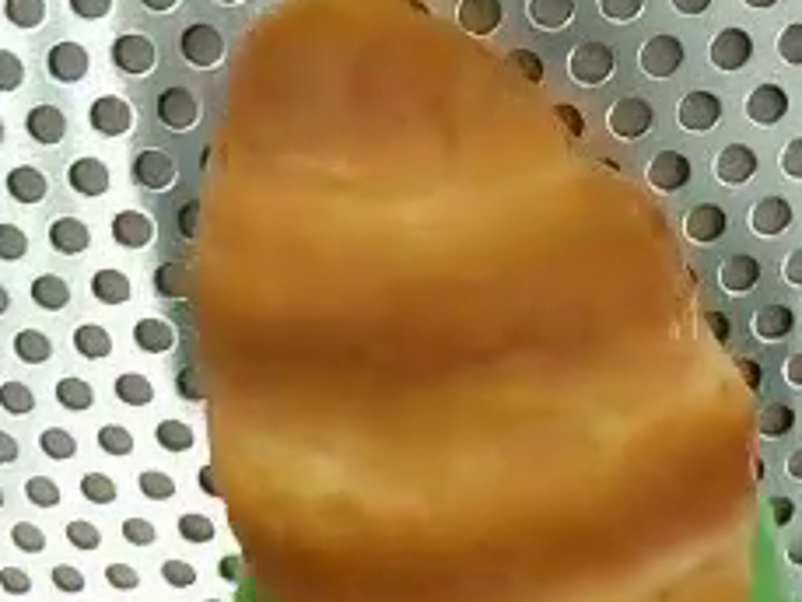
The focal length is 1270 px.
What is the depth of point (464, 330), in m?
0.105
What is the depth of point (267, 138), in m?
0.112
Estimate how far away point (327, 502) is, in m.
0.103
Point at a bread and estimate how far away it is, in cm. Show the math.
Position in the image: (488, 428)
Edges: (227, 508), (752, 478)
Apparent span = sqrt((752 - 227)**2 + (508 - 478)**2) = 526 px
Physical span ~ 4.7 cm
Depth = focal length * physical span / apparent span = 1270 * 4.7 / 526 = 11.3 cm
